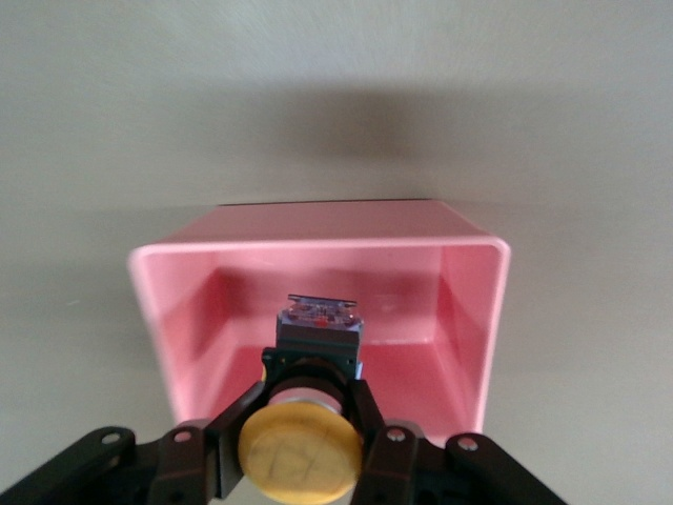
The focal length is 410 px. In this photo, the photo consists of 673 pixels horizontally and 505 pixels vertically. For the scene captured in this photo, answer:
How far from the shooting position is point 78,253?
23.0 cm

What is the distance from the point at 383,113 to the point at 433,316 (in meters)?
0.121

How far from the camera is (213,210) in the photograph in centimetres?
21.2

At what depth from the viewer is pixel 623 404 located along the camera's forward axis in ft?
0.904

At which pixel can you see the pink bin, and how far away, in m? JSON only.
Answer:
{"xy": [490, 315], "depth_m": 0.175}

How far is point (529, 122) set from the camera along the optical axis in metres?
0.199

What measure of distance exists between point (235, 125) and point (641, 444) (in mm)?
348

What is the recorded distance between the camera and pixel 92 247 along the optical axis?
22.8cm

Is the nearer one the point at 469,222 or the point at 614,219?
the point at 469,222

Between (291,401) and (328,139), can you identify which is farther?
(328,139)

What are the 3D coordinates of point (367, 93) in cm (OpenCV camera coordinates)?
(1.4, -7.7, 19.4)

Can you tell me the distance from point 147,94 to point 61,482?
16.8 centimetres

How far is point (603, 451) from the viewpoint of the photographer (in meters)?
0.294

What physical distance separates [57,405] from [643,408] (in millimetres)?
403

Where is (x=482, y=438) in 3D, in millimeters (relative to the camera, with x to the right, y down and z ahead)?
(39, 51, 111)

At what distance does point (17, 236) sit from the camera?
22.6 cm

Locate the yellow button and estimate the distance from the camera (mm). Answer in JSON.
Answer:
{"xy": [300, 453], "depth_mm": 117}

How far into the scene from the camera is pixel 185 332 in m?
0.192
